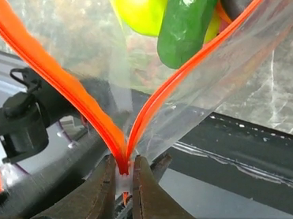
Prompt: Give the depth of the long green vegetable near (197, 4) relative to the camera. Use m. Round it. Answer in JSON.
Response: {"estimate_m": 0.18}

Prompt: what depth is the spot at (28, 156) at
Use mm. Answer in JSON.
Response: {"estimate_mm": 448}

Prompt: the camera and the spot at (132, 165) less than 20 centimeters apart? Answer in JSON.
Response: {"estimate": true}

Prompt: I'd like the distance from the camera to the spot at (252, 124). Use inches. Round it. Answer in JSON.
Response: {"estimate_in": 15}

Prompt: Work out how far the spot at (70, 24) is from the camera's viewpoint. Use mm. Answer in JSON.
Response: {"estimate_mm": 469}

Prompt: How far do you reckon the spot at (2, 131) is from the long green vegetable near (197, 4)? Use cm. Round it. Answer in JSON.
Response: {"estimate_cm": 34}

